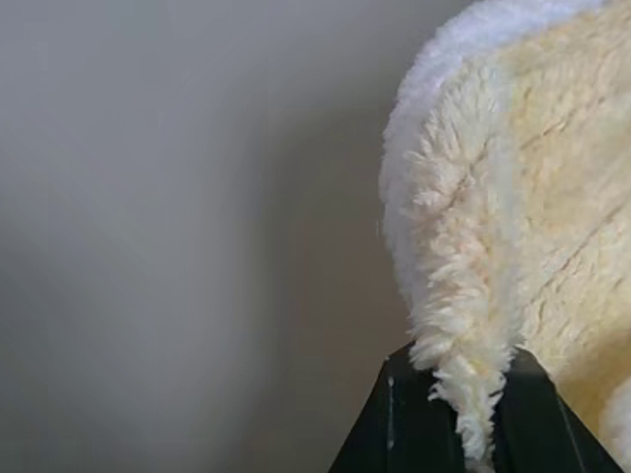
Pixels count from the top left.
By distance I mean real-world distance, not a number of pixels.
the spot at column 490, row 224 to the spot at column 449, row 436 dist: 2.5 cm
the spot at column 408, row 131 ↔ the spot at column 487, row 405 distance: 3.3 cm
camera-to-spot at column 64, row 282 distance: 9.6 cm
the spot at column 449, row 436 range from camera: 6.6 cm
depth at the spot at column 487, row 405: 6.8 cm
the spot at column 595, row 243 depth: 10.6 cm
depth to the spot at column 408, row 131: 8.1 cm
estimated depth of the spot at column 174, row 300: 10.2 cm
